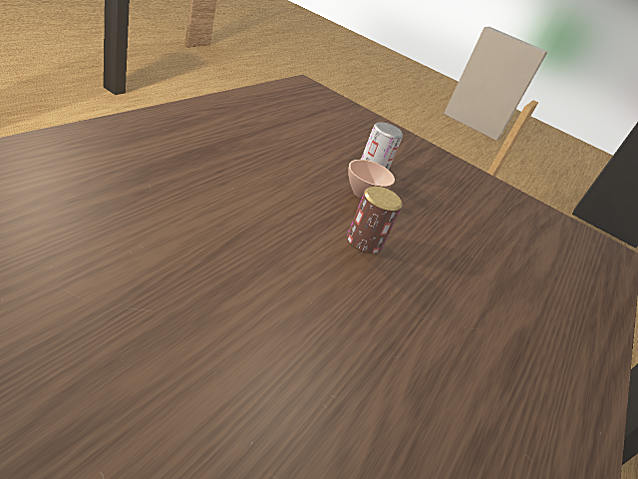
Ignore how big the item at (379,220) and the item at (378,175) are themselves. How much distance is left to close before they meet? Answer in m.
0.095m
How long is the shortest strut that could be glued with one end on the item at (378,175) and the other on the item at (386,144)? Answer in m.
0.053m
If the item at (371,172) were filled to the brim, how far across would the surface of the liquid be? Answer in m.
0.101m
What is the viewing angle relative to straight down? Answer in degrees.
54°
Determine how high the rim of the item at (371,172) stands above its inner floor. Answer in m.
0.054m
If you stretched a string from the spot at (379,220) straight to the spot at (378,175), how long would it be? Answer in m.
0.265m
